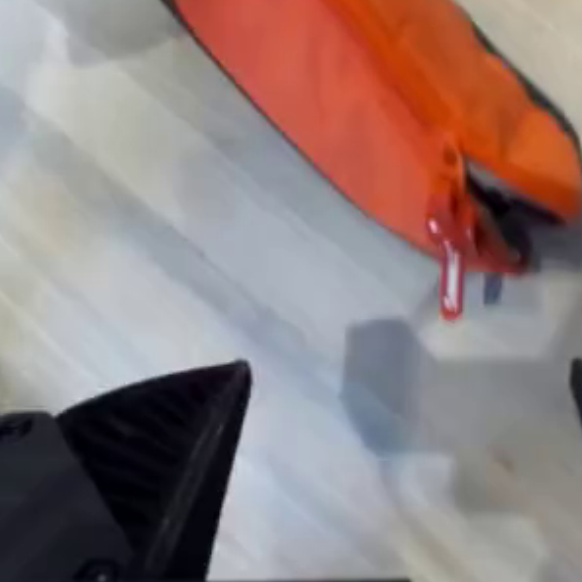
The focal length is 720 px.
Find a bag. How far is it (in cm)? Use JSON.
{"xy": [355, 53], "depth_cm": 24.5}
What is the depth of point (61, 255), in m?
0.380
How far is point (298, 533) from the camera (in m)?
0.368
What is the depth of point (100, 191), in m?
0.370
